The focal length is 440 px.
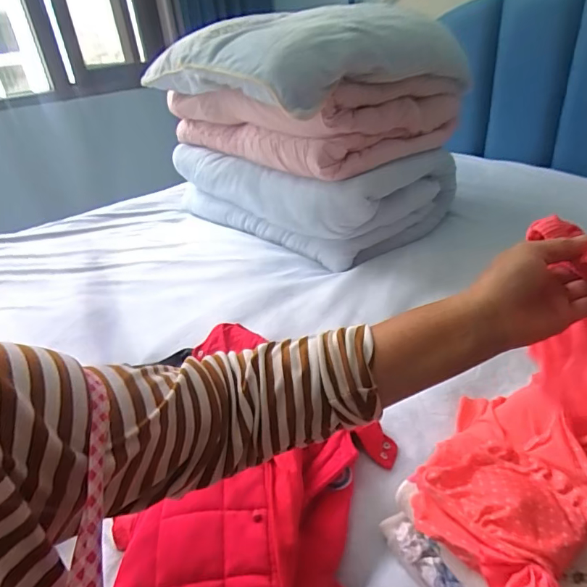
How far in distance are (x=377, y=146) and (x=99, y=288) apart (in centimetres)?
81.9

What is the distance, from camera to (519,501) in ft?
1.478

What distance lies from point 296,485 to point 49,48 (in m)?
2.309

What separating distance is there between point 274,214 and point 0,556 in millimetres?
1083

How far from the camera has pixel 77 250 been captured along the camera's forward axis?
4.706 ft

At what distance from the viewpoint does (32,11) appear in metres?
1.900

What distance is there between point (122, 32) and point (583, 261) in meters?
2.528

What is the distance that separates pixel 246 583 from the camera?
1.499 ft

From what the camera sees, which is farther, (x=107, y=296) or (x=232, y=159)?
(x=232, y=159)

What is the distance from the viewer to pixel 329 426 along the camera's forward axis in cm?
34.7

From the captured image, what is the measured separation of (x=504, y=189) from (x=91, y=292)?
1326mm

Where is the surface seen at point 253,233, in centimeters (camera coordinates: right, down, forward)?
(-12.8, -19.0, 138.5)

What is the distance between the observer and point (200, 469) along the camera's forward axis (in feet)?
1.043

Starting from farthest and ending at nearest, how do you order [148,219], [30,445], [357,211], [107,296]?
[148,219], [107,296], [357,211], [30,445]

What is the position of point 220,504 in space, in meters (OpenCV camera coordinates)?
(-0.087, 0.251, 0.519)

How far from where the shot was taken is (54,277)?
126.4cm

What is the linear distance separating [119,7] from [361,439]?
7.865 feet

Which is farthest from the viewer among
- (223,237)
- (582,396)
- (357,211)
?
(223,237)

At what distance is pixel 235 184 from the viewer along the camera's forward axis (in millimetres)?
1321

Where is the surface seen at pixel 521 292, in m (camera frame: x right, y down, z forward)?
(0.170, -0.001, 0.326)

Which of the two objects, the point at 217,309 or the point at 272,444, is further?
the point at 217,309

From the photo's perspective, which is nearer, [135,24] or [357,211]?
[357,211]

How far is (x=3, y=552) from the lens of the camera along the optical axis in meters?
0.205
